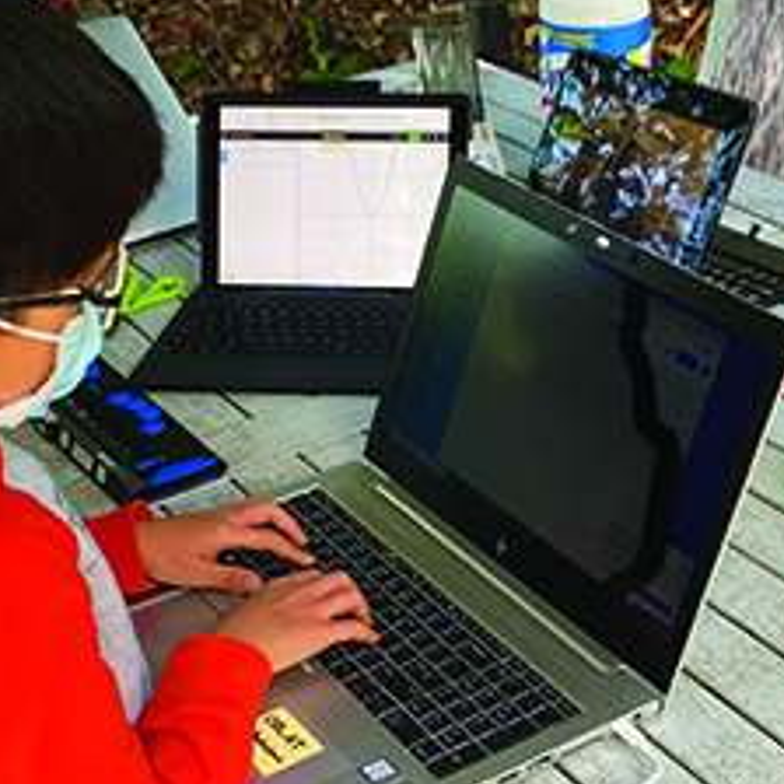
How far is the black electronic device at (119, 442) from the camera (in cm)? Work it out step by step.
Edge pixels: (91, 368), (214, 481)
Actual size ≈ 17.1 cm
Apparent size = sqrt((214 - 91)^2 + (481 - 368)^2) = 167 px
Focal length ≈ 1360 px
Distance from the camera = focal length * actual size / apparent size = 1360 * 17.1 / 167 = 139.3 cm
